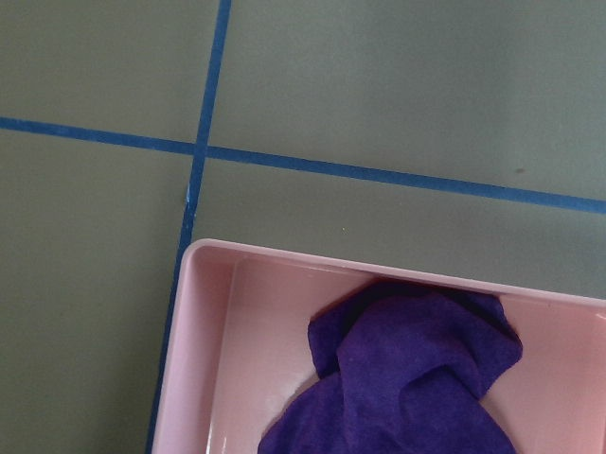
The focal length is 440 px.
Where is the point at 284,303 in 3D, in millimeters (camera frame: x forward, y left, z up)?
(352, 16, -62)

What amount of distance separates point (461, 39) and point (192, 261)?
0.282 m

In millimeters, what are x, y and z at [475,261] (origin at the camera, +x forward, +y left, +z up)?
(351, -137, -29)

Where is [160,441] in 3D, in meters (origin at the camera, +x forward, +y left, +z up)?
(0.253, 0.083, -0.125)

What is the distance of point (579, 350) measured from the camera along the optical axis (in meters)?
0.340

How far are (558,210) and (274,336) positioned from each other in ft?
0.815

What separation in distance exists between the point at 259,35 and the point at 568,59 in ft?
0.835

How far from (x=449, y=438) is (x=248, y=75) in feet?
1.042

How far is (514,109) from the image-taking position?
35.6cm

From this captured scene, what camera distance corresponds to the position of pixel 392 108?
0.361m

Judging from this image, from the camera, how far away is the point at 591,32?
1.167 feet

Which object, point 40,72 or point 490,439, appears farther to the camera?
point 40,72

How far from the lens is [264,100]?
0.367 metres

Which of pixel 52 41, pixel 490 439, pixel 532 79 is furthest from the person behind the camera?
pixel 52 41

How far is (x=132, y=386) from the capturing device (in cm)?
36.0

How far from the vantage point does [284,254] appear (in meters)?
0.257

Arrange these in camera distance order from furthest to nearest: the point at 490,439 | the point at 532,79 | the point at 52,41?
the point at 52,41, the point at 532,79, the point at 490,439

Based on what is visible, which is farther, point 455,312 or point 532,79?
point 532,79

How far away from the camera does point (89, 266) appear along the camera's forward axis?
0.367 m

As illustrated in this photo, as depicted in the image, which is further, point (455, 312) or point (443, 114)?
point (443, 114)

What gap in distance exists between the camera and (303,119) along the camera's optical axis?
1.195ft

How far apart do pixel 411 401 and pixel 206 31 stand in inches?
13.14

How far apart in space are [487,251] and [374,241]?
90mm
